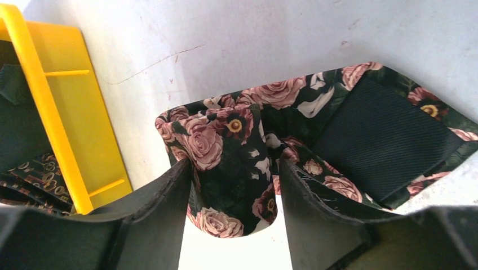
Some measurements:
Q: To reach where the yellow bin near (x=48, y=44) sits, must the black rose-printed fabric necktie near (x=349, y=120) move closer to the camera or farther from the camera?
1: farther 2: closer
A: 1: farther
Q: Direction check: does moving the yellow bin near (x=48, y=44) to the black rose-printed fabric necktie mean going left or right in the image?
1: right 2: left
A: 1: right
Q: With respect to the yellow bin near (x=48, y=44), does the black rose-printed fabric necktie appear down or up in the frame?
1: up 2: down
A: 2: down
